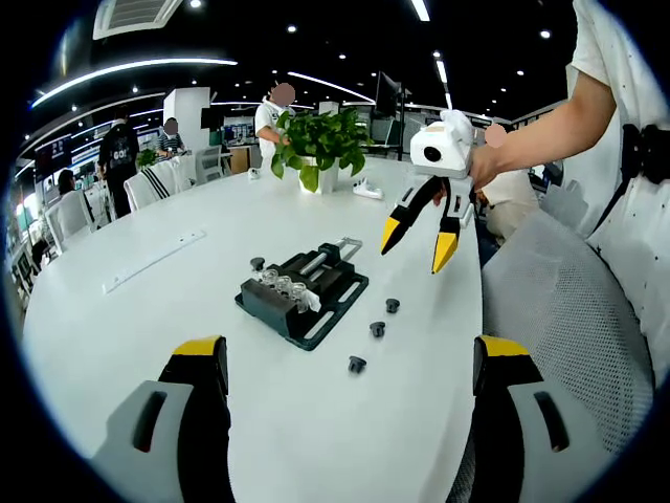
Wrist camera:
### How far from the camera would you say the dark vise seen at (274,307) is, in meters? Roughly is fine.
About 0.22 meters

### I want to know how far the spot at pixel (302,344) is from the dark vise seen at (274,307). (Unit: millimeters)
About 50 millimeters

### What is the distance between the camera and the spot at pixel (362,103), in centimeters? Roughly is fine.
About 504 centimeters

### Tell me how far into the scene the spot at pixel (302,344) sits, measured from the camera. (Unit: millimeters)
About 220 millimeters

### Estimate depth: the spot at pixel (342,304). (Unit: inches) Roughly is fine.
About 11 inches

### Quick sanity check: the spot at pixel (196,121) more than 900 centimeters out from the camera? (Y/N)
N

